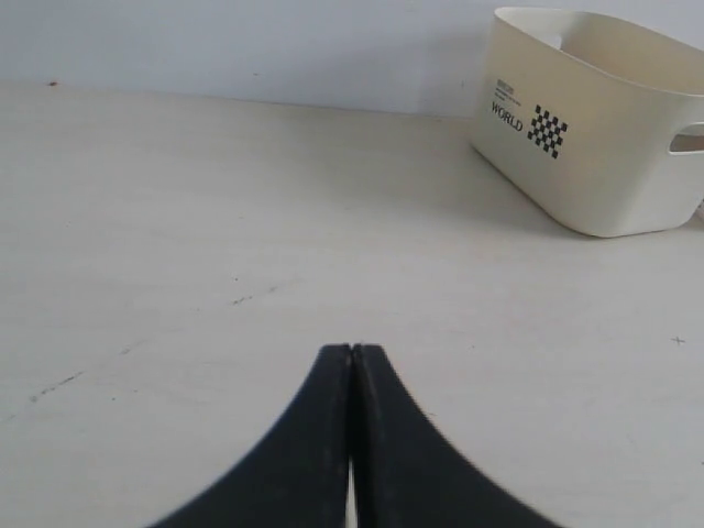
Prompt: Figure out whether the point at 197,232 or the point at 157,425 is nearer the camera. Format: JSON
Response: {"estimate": "point at 157,425"}

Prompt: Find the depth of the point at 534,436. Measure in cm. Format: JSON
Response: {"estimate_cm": 31.4}

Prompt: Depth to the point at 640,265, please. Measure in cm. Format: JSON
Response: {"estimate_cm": 46.8}

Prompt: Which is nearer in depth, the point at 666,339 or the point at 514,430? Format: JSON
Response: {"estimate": "point at 514,430"}

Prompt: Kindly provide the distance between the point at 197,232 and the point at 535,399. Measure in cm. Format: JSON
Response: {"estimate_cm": 27.4}

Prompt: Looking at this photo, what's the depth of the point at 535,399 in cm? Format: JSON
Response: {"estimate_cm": 33.6}

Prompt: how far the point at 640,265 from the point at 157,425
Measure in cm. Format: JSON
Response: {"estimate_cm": 40.1}

